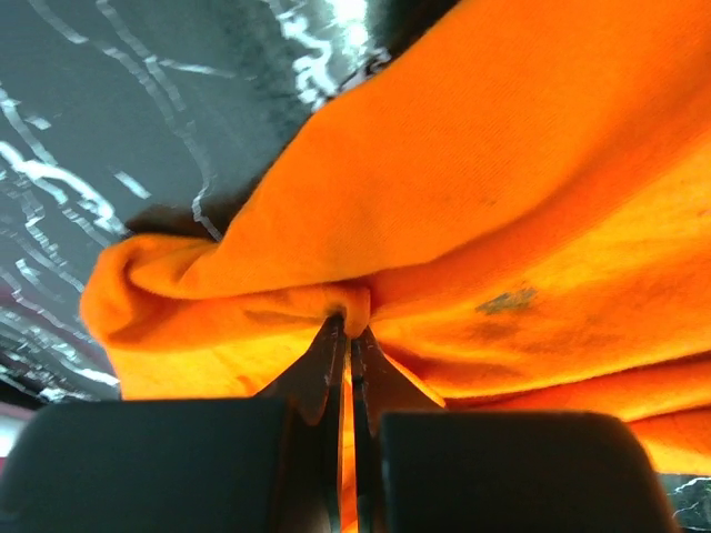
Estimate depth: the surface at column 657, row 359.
Approximately 0.113 meters.
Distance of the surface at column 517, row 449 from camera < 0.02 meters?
No.
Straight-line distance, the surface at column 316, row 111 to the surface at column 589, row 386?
Approximately 0.112 meters.
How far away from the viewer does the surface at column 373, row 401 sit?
Approximately 0.080 meters.
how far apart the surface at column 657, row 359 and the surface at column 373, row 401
Approximately 0.083 meters.
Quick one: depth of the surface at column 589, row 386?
Approximately 0.131 meters.
